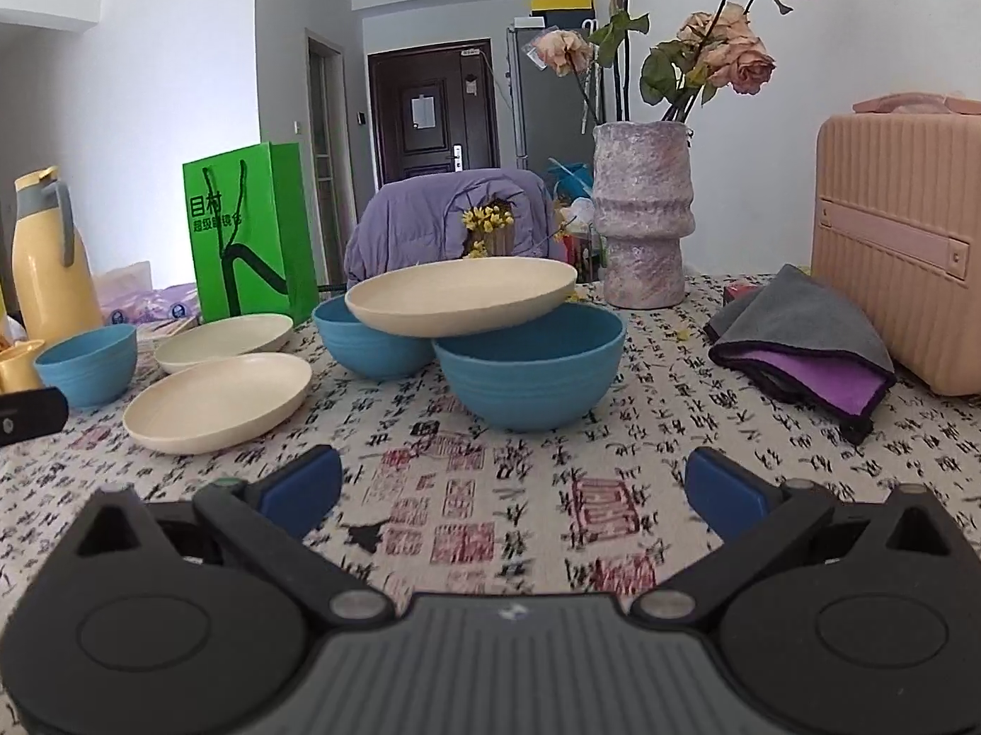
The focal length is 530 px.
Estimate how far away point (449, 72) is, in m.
4.54
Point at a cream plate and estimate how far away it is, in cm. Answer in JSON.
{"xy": [515, 302], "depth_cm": 36.7}
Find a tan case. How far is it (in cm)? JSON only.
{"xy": [948, 212], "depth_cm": 30.1}
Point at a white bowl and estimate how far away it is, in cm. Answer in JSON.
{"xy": [248, 334], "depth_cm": 66.0}
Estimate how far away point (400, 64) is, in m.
4.51
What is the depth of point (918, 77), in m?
0.44
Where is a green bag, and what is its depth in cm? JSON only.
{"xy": [252, 251], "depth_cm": 68.0}
